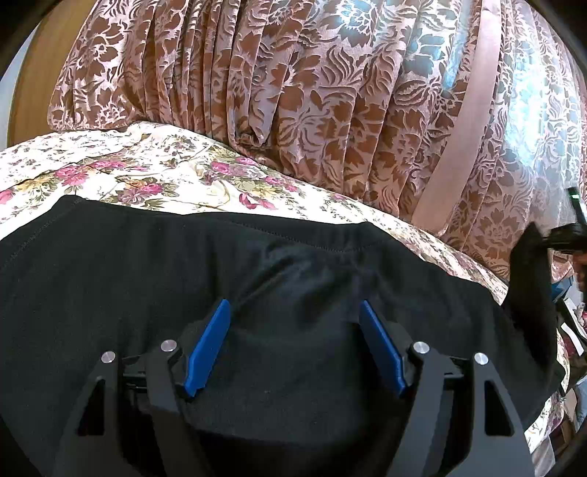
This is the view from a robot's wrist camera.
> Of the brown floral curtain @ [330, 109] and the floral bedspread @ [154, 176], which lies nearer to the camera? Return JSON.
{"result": "floral bedspread"}
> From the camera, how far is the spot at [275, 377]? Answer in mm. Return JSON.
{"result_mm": 90}
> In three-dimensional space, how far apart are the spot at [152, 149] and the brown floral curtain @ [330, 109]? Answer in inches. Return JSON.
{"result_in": 14}
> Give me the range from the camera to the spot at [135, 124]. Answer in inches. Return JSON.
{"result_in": 15}
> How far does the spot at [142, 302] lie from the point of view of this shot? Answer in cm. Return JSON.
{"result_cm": 10}
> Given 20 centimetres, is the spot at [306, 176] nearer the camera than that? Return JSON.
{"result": false}
